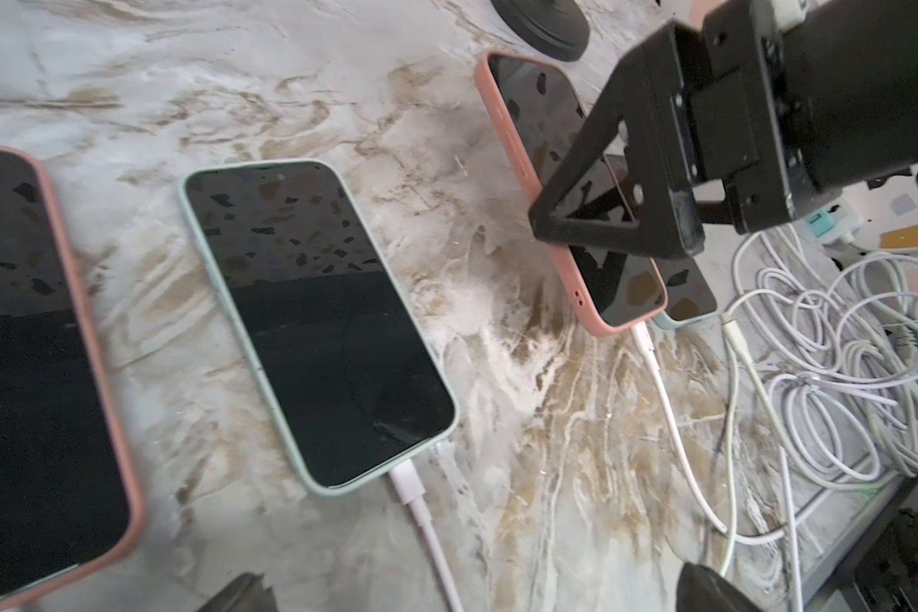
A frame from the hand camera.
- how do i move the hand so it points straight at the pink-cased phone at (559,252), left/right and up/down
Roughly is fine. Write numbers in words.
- Four centimetres right; four centimetres up
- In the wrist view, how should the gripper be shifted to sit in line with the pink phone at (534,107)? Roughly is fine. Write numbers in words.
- Three centimetres right; ten centimetres up
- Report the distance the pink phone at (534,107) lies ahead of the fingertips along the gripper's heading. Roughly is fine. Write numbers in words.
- Nineteen centimetres
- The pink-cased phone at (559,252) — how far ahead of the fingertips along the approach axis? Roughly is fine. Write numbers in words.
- Fourteen centimetres
